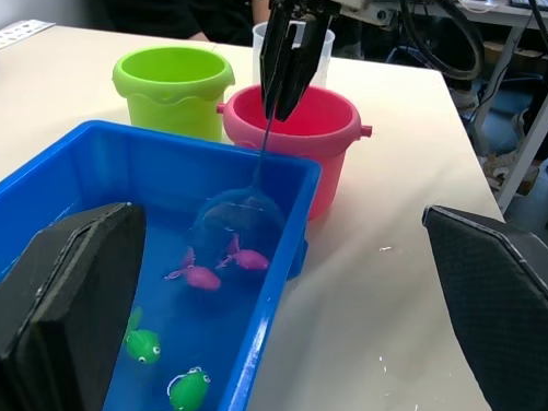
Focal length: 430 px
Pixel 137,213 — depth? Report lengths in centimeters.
9.2 cm

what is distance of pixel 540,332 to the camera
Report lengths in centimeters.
6.4 cm

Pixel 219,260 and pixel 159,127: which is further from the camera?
pixel 159,127

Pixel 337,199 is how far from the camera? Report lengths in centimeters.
43.0 cm

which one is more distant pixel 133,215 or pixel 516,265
pixel 133,215

